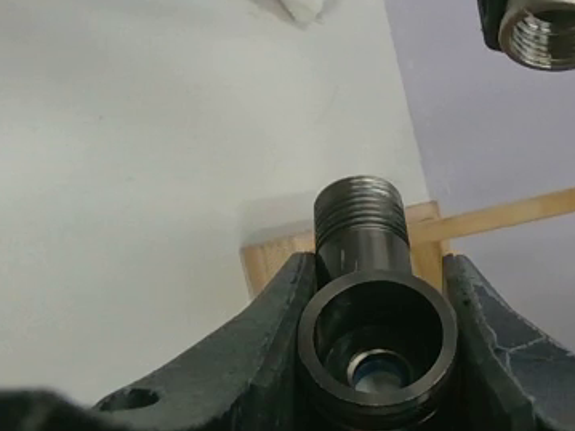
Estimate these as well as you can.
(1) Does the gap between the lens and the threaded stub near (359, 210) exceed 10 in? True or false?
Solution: false
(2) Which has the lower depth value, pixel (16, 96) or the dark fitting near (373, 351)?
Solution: the dark fitting near (373, 351)
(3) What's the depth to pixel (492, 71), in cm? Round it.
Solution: 73 cm
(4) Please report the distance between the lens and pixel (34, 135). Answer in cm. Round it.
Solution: 41 cm
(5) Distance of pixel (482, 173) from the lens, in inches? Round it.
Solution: 30 in
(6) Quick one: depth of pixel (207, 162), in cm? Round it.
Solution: 52 cm
